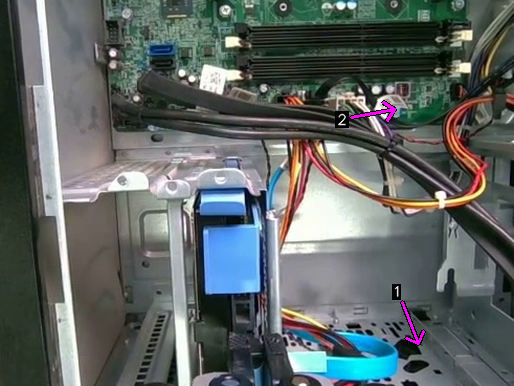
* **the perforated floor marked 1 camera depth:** 11.6 in
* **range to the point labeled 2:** 11.2 in
